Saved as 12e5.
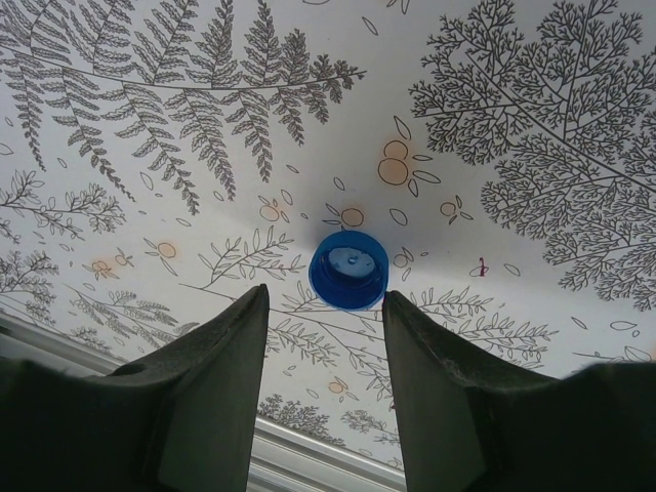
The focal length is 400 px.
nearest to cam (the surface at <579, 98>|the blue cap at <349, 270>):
surface at <579, 98>
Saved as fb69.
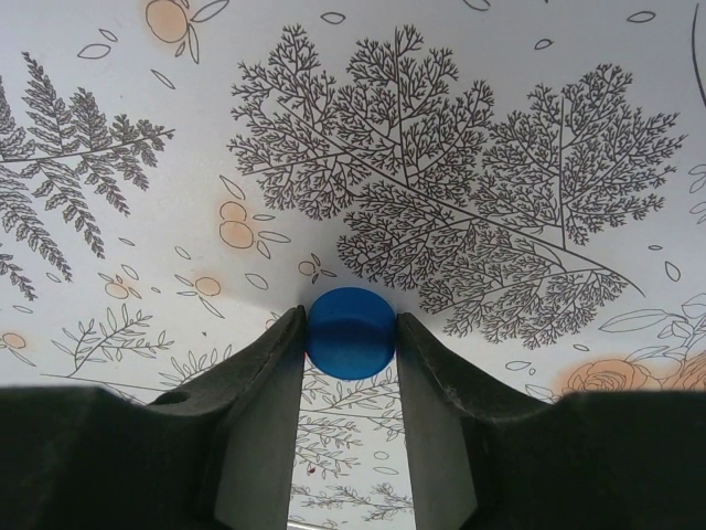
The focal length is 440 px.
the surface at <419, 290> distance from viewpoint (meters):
0.14
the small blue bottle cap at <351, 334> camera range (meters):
0.14
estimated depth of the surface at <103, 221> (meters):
0.14
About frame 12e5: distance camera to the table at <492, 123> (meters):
0.13
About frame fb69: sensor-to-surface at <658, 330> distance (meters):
0.14
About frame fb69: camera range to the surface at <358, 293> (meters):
0.14
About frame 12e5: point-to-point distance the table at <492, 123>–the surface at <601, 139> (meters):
0.03
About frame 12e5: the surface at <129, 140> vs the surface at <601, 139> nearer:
surface at <601, 139>
